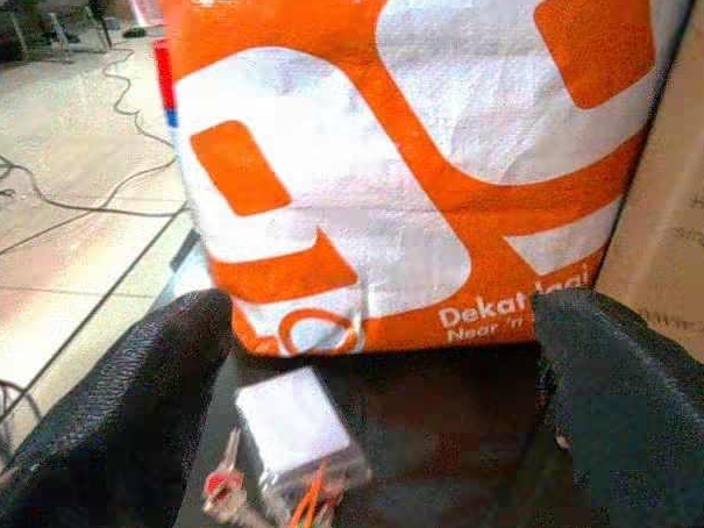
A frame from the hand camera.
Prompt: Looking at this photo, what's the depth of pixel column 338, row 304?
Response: Roughly 31.6 cm.

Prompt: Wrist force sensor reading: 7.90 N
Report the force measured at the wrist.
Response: 7.90 N

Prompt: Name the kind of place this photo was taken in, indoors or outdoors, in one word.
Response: Indoors

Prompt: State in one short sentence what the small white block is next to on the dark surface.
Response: The white block is next to the keys.

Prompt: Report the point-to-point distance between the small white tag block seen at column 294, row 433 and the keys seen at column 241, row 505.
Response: About 4.9 cm apart.

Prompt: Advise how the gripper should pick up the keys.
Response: Pinch them gently from above

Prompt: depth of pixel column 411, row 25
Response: Maybe 22.2 cm.

